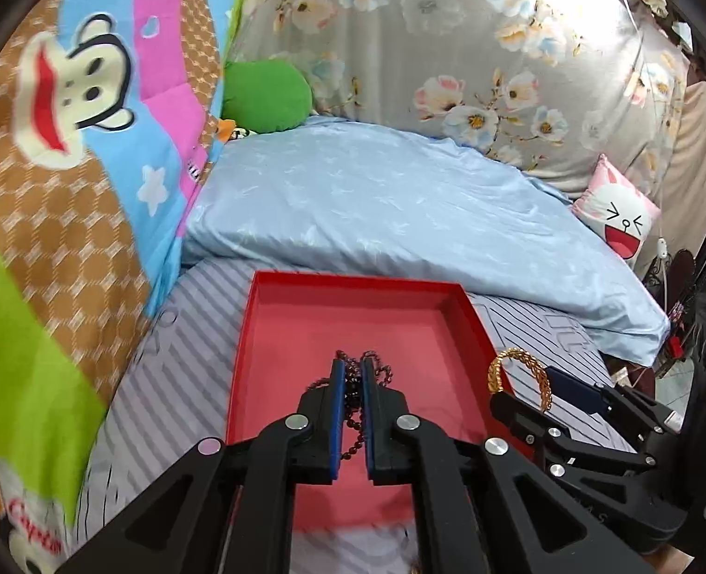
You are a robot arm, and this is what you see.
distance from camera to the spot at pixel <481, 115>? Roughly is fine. Maybe 86 centimeters.
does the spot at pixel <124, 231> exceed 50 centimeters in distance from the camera no
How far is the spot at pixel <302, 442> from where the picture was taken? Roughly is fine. 7 centimeters or so.
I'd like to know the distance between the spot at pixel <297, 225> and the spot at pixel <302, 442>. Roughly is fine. About 34 centimeters apart.
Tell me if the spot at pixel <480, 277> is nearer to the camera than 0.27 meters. no
